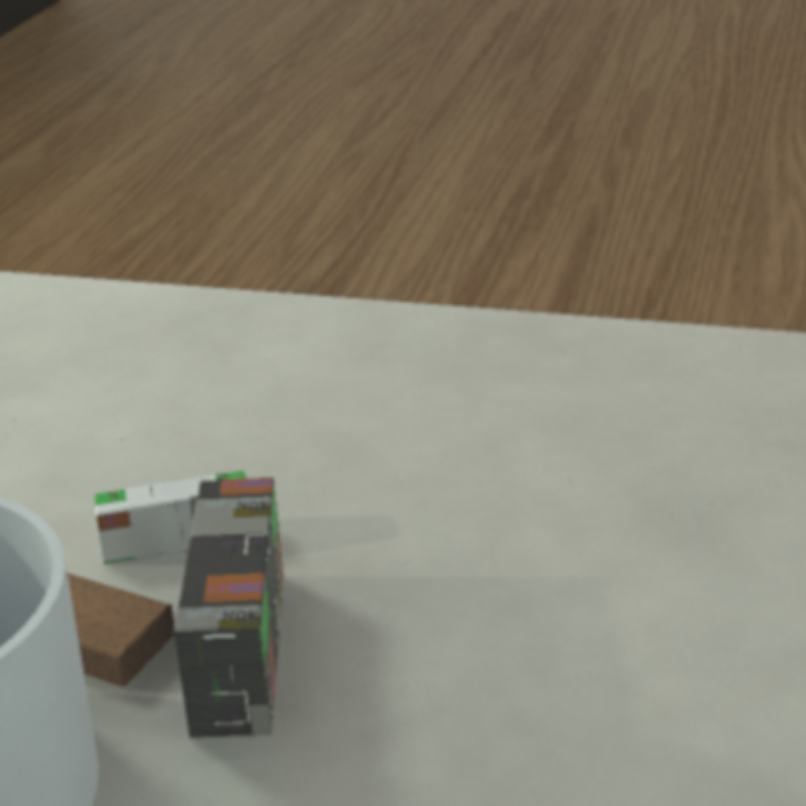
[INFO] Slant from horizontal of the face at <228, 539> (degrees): 0
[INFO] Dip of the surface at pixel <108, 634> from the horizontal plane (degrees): 0
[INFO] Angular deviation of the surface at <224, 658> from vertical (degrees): 0
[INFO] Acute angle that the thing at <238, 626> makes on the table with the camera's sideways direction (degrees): 89
